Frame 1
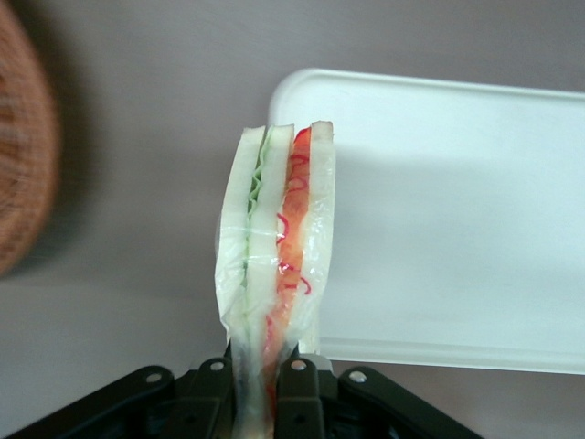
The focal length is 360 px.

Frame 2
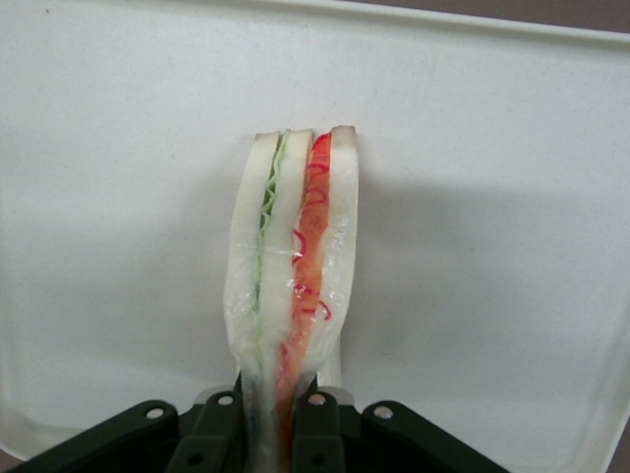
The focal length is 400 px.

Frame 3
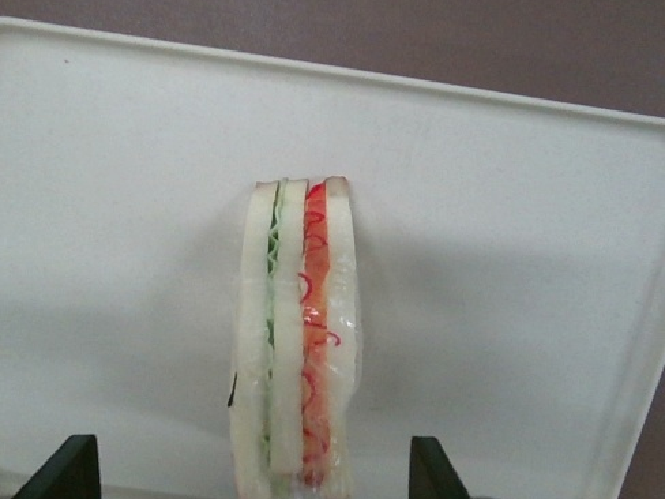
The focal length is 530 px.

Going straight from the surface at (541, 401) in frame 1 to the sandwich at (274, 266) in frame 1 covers 42.0 centimetres.
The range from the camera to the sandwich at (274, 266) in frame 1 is 12.9 centimetres.
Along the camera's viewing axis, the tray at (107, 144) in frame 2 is 19.5 centimetres out.
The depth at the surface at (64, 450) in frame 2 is 9.4 centimetres.
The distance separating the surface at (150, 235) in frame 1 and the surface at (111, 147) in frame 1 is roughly 8.2 centimetres.
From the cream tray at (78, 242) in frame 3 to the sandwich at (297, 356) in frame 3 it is 14.0 centimetres.
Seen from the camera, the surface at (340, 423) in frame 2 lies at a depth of 11.2 centimetres.
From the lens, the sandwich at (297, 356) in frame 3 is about 20.1 centimetres away.
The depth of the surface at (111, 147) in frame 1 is 29.2 centimetres.
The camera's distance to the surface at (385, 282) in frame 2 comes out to 21.5 centimetres.
